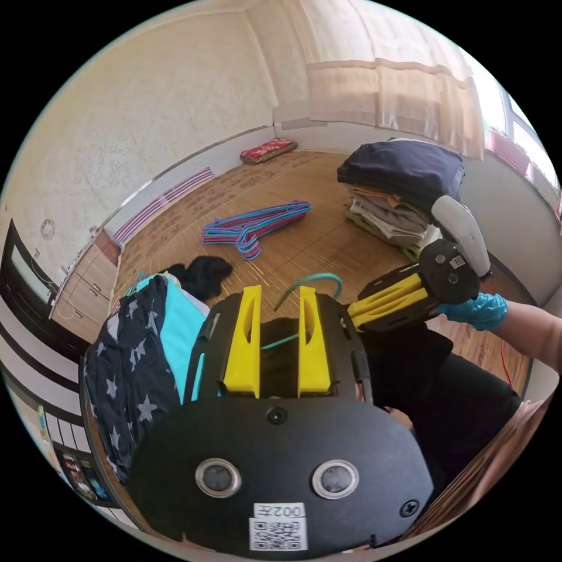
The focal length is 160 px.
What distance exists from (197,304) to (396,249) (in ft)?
2.532

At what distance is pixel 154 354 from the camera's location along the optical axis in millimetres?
384

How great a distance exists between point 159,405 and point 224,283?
0.486 meters

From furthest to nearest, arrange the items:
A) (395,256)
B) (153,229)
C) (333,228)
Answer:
(153,229) → (333,228) → (395,256)

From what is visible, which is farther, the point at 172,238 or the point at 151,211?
the point at 151,211

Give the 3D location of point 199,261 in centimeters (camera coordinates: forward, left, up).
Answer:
(63.7, 34.9, 9.9)

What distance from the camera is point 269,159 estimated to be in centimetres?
174.9

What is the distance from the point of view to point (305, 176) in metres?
1.133

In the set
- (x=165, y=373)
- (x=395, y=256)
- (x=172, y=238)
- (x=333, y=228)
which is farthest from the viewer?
(x=172, y=238)

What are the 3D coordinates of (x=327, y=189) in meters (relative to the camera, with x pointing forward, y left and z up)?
(0.920, -0.279, 0.601)

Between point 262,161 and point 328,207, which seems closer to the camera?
point 328,207

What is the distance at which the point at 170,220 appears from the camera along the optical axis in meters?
1.377

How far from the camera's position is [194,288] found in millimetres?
570

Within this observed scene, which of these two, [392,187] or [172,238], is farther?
[172,238]

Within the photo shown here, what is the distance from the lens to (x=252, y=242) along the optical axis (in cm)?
60.8

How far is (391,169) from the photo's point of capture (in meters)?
0.357

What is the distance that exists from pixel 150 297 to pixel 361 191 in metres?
0.839

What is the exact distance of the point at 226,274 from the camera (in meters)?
0.638

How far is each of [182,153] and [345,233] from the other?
2274 mm

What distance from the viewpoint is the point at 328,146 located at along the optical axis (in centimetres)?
155.8

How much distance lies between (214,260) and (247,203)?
0.642 meters

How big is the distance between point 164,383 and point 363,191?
0.871 m

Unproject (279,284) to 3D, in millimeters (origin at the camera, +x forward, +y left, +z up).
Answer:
(565, 12, 5)
